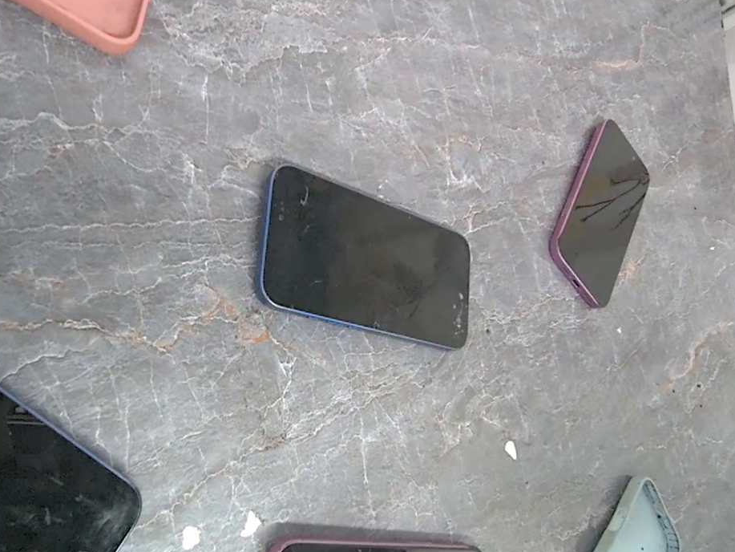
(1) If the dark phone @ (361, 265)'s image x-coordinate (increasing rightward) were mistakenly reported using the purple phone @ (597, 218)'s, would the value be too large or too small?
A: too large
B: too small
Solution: A
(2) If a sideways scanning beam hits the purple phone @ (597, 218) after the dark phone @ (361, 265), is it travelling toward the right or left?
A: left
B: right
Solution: B
